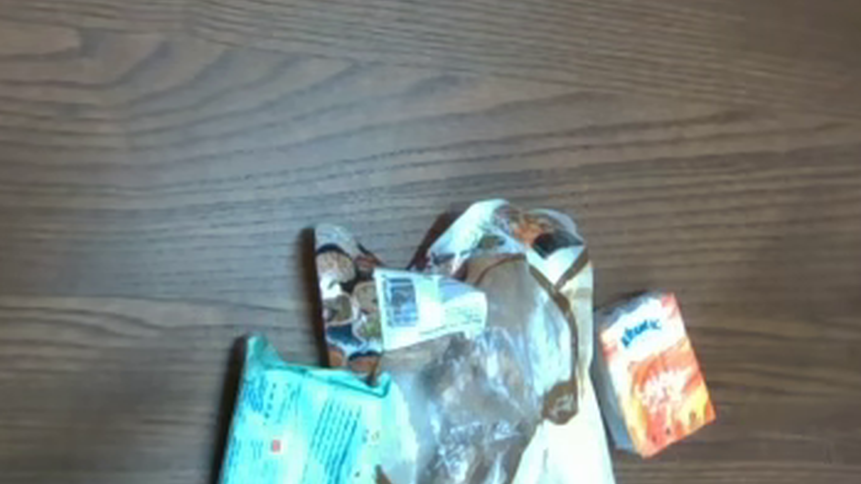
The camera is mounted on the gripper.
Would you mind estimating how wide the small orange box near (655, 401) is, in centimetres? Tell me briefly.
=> To grasp the small orange box near (655, 401), the gripper must open about 5.4 centimetres.
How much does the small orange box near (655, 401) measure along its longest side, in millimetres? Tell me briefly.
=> Lengthwise, the small orange box near (655, 401) comes in at around 77 millimetres.
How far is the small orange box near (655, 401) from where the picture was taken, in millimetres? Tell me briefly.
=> The camera is separated from the small orange box near (655, 401) by 414 millimetres.
